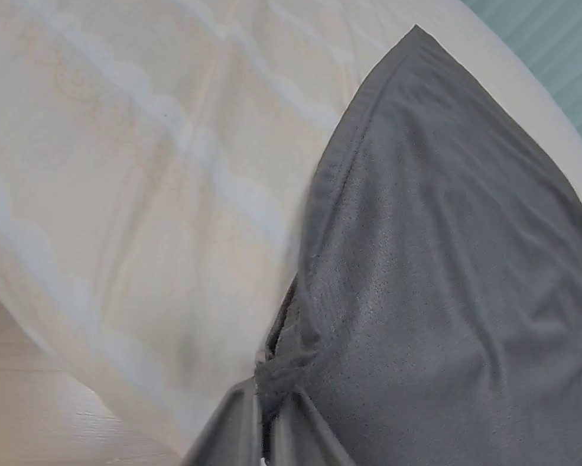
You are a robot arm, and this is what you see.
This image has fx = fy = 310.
<question>Estimate the distance from the camera to the spot at (102,288).
Options: 4 cm | 9 cm</question>
<answer>9 cm</answer>
<question>Give me the range from the camera to the spot at (490,345).
Options: 26 cm | 13 cm | 7 cm</question>
<answer>13 cm</answer>
<question>i need the depth for the spot at (513,125)
Options: 33 cm | 16 cm</question>
<answer>33 cm</answer>
